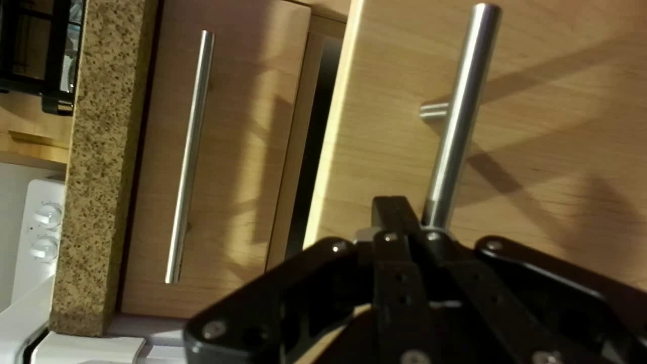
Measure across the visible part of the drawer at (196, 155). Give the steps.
Physical span ≈ 12.4 cm
Edges: (140, 146), (282, 169)
Span in pixels = √((282 - 140)² + (169 - 146)²) = 144 px
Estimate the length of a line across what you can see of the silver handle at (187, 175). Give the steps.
Physical span ≈ 20.6 cm
Edges: (171, 283), (209, 32)
Span in pixels = √((209 - 171)² + (283 - 32)²) = 254 px
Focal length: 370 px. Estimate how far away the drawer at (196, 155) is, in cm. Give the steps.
Depth = focal length · physical span / span in pixels = 370 · 12.4 / 144 = 31.9 cm
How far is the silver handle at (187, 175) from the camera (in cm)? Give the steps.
Depth = focal length · physical span / span in pixels = 370 · 20.6 / 254 = 30.0 cm
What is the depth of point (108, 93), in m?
0.28
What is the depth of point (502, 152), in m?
0.19
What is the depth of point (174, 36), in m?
0.31
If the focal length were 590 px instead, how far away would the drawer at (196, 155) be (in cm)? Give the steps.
Depth = focal length · physical span / span in pixels = 590 · 12.4 / 144 = 50.8 cm
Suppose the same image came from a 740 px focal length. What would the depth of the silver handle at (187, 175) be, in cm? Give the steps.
Depth = focal length · physical span / span in pixels = 740 · 20.6 / 254 = 60.0 cm
